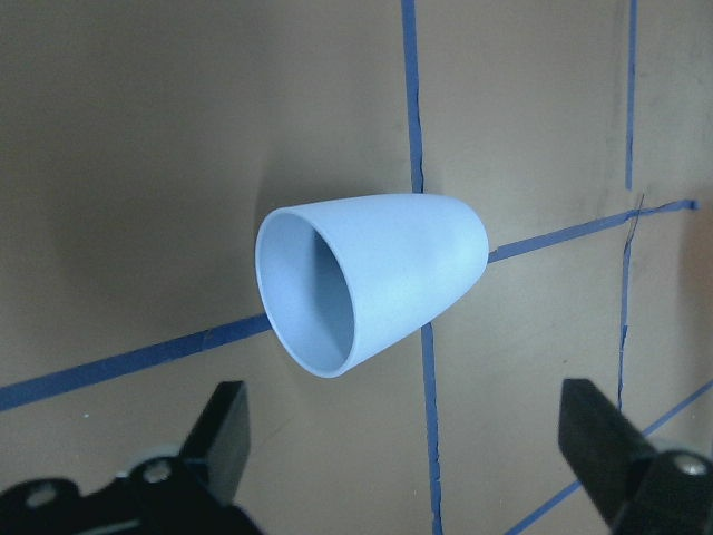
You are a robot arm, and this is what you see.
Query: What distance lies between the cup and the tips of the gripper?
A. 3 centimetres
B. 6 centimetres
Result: B. 6 centimetres
